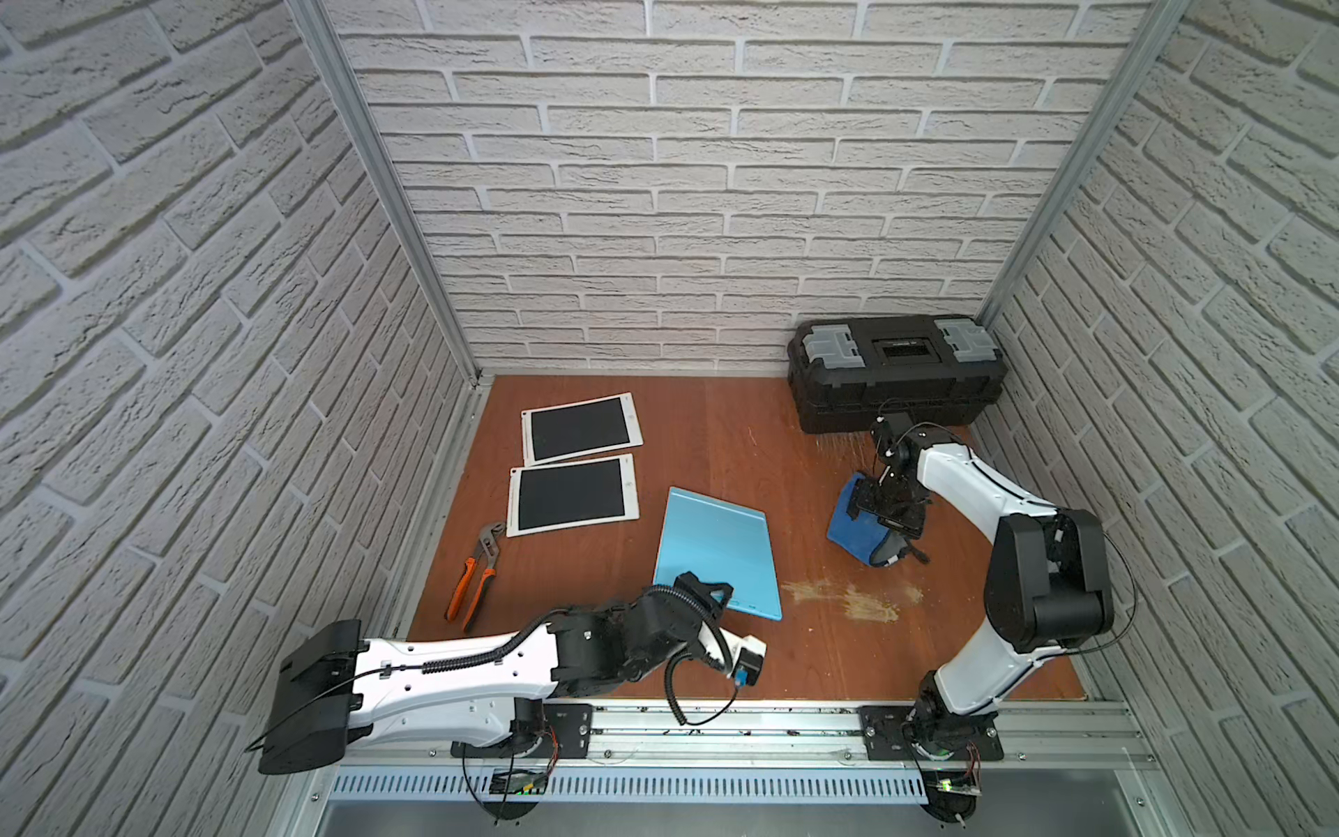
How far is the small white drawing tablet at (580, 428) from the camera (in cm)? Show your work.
Actual size ≈ 25.6 cm
Endpoints: (522, 439), (637, 418)
Apparent size = √((637 - 522)² + (439 - 418)²) = 117 px
Focal length ≈ 500 px
Distance from the camera = focal length × actual size / apparent size = 500 × 25.6 / 117 = 109.4 cm
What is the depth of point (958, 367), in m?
1.013
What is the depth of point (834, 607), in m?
0.882
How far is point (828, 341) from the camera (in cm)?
105.1
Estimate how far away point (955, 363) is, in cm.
101.3
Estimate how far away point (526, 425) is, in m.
1.116
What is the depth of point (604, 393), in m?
1.205
